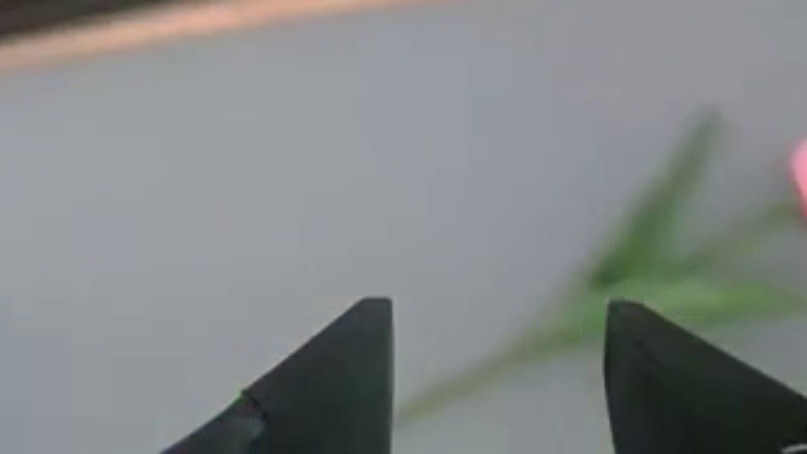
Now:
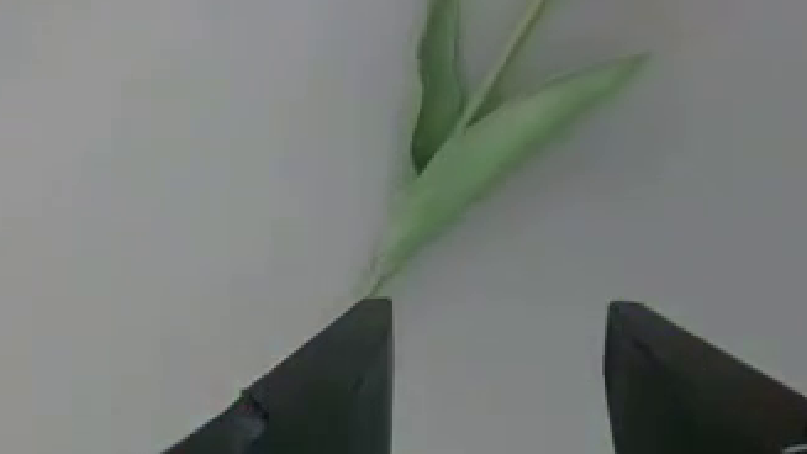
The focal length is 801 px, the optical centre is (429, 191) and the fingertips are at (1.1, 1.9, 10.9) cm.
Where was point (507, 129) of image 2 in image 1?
[680, 296]
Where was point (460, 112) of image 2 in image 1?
[655, 263]
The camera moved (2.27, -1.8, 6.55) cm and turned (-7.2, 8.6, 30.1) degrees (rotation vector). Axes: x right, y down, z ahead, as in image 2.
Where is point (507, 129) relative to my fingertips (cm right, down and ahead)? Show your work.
Same point in image 1: (680, 296)
Lens distortion: small
Corrected for the turn = (680, 296) rotated by (7.2, -8.6, -30.1) degrees = (551, 93)
Shift in x = 551 - 507 = 44 px
Pixels from centre = 551 - 429 = 122 px
Depth = (focal length * move right - pixels from centre * move ahead) / shift = (801 * 2.27 - 122 * 6.55) / 44 = (1818.27 - 799.1) / 44 = 1019.17 / 44 = 23.2 cm
Right of the camera = (x - centre x) * depth / focal length = (507 - 429) * 23.2 / 801 = 2.3 cm
Down from the camera = (y - centre y) * depth / focal length = (129 - 191) * 23.2 / 801 = -1.8 cm
Offset = (right, down, depth) - fingertips = (2.3, -1.8, 23.2) - (1.1, 1.9, 10.9) = (1.2, -3.7, 12.3) cm
Is that point where the fingertips would close? no
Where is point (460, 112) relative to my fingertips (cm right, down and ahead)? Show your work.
Same point in image 1: (655, 263)
Lens distortion: small
Corrected for the turn = (655, 263) rotated by (7.2, -8.6, -30.1) degrees = (515, 76)
Shift in x = 515 - 460 = 55 px
Pixels from centre = 515 - 429 = 86 px
Depth = (focal length * move right - pixels from centre * move ahead) / shift = (801 * 2.27 - 86 * 6.55) / 55 = (1818.27 - 563.3) / 55 = 1254.97 / 55 = 22.8 cm
Right of the camera = (x - centre x) * depth / focal length = (460 - 429) * 22.8 / 801 = 0.9 cm
Down from the camera = (y - centre y) * depth / focal length = (112 - 191) * 22.8 / 801 = -2.2 cm
Offset = (right, down, depth) - fingertips = (0.9, -2.2, 22.8) - (1.1, 1.9, 10.9) = (-0.2, -4.1, 11.9) cm
Is that point where the fingertips would close? no
